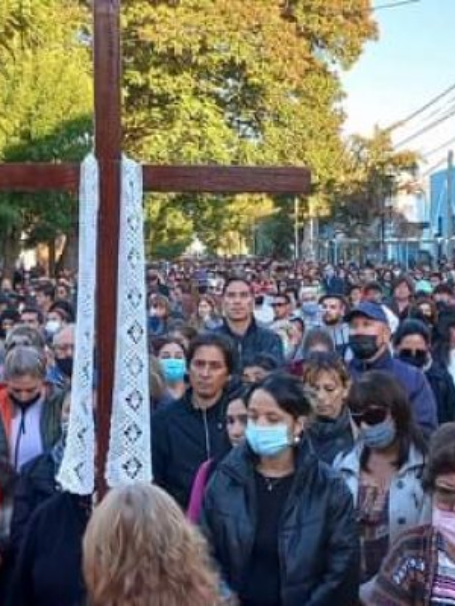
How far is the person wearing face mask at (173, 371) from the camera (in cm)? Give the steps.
Edge pixels: (169, 336), (174, 398)
True size ≈ 39.0 cm
Size in pixels = √((174 − 169)² + (398 − 336)²) = 62 px
Focal length ≈ 1060 px
Distance = focal length × true size ÷ size in pixels = 1060 × 39.0 ÷ 62 = 666.8 cm
